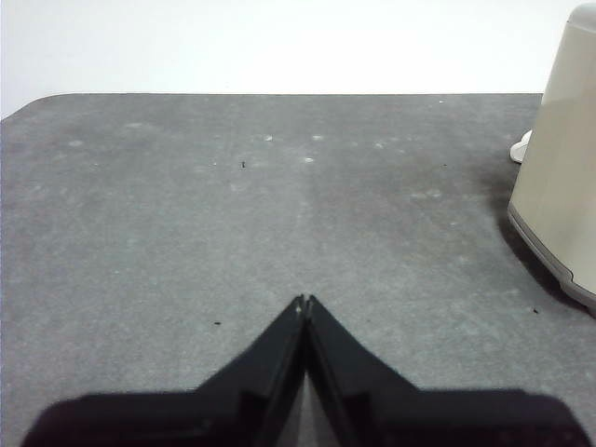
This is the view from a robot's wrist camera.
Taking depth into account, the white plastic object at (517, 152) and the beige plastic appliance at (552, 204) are 23.3cm apart.
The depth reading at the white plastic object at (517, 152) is 51.2cm.
